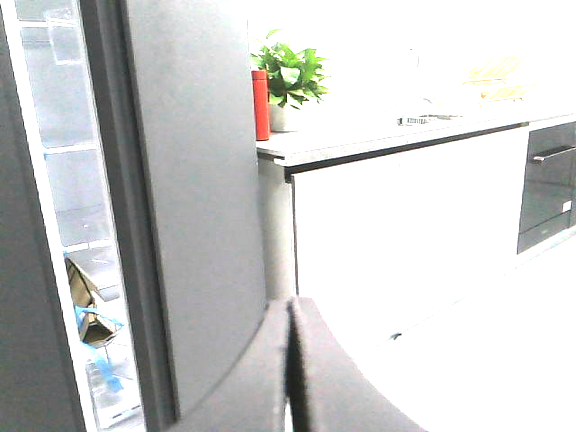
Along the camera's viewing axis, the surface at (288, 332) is 0.09 meters out.
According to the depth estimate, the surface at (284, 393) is 0.07 meters from the camera.
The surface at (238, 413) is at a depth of 0.07 meters.
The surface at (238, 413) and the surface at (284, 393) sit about 0.01 meters from each other.
